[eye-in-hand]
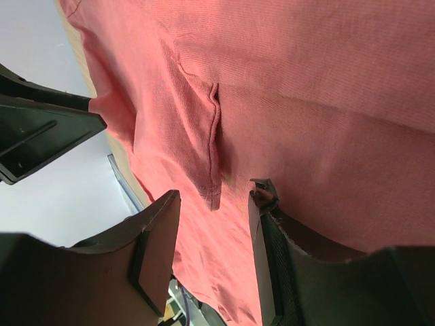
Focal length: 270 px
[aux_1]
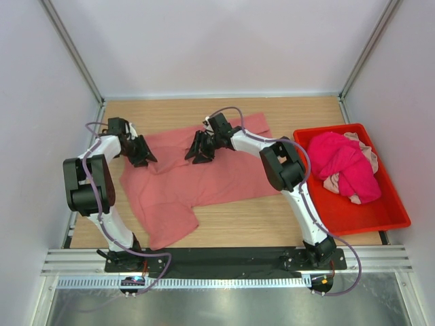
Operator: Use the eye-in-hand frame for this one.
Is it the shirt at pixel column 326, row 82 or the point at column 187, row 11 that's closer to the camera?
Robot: the shirt at pixel column 326, row 82
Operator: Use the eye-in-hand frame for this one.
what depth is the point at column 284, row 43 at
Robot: 8.1 cm
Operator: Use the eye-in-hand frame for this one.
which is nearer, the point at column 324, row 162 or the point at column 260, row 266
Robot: the point at column 324, row 162
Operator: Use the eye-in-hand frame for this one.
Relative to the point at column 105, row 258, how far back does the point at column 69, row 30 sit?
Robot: 31.8 cm
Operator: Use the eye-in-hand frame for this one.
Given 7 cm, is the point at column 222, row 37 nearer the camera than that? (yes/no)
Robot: no
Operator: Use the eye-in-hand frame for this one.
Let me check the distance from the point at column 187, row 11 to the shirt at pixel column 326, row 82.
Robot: 6.8 cm
